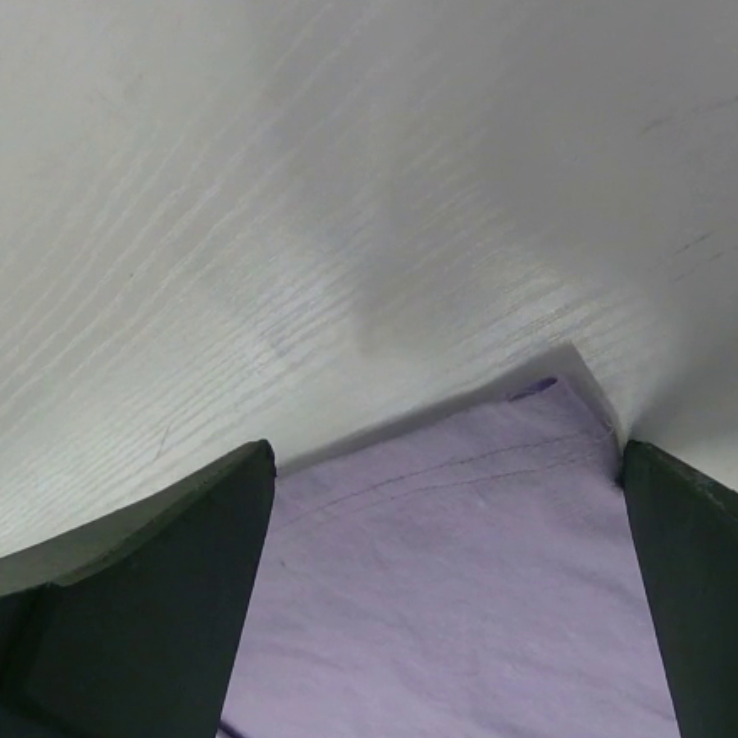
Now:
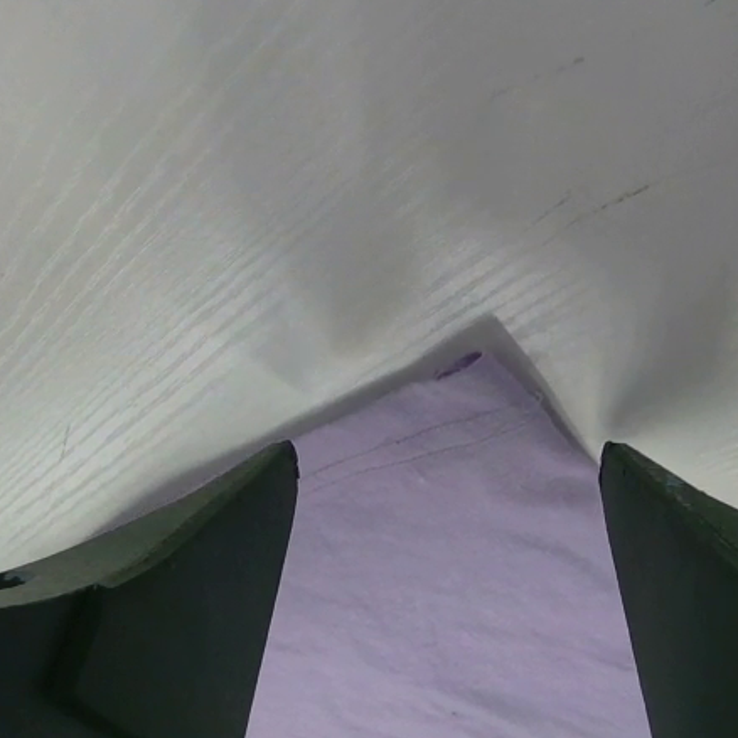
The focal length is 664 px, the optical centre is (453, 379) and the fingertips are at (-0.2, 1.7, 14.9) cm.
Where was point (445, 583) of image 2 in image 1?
[493, 611]
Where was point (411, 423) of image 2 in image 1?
[478, 445]
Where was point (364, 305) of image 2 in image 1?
[443, 324]
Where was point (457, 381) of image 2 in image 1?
[529, 405]
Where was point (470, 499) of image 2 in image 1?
[529, 526]
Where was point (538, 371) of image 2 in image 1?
[609, 402]
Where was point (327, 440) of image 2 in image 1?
[391, 455]
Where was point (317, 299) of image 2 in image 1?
[387, 317]
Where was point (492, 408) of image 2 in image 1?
[562, 435]
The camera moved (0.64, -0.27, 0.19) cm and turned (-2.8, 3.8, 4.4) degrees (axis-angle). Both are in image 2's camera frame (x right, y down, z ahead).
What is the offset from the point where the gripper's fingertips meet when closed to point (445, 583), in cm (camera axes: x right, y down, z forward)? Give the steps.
In image 1: (493, 611)
Lens distortion: small
Corrected for the turn = (493, 611) rotated by (2.8, -3.8, -4.4) degrees = (465, 573)
Parallax in x = 465 − 445 = 20 px
Pixels from centre = 465 − 453 = 12 px
Depth = (focal length × move right − pixels from centre × move ahead) ÷ parallax = (664 × 0.64 − 12 × 0.19) ÷ 20 = (424.96 − 2.28) ÷ 20 = 422.68 ÷ 20 = 21.1 cm
Right of the camera = (x − centre x) × depth ÷ focal length = (445 − 453) × 21.1 ÷ 664 = -0.3 cm
Down from the camera = (y − centre y) × depth ÷ focal length = (583 − 379) × 21.1 ÷ 664 = 6.5 cm
From the fingertips = (right, down, depth) − fingertips = (-0.3, 6.5, 21.1) − (-0.2, 1.7, 14.9) = (-0.1, 4.8, 6.2) cm
Between the fingers? no
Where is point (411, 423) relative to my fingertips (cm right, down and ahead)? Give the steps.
In image 1: (478, 445)
Lens distortion: small
Corrected for the turn = (478, 445) rotated by (2.8, -3.8, -4.4) degrees = (438, 412)
Parallax in x = 438 − 411 = 27 px
Pixels from centre = 438 − 453 = -15 px
Depth = (focal length × move right − pixels from centre × move ahead) ÷ parallax = (664 × 0.64 − (-15) × 0.19) ÷ 27 = (424.96 − (-2.85)) ÷ 27 = 427.81 ÷ 27 = 15.8 cm
Right of the camera = (x − centre x) × depth ÷ focal length = (411 − 453) × 15.8 ÷ 664 = -1.0 cm
Down from the camera = (y − centre y) × depth ÷ focal length = (423 − 379) × 15.8 ÷ 664 = 1.0 cm
From the fingertips = (right, down, depth) − fingertips = (-1.0, 1.0, 15.8) − (-0.2, 1.7, 14.9) = (-0.8, -0.7, 0.9) cm
Between the fingers? maybe
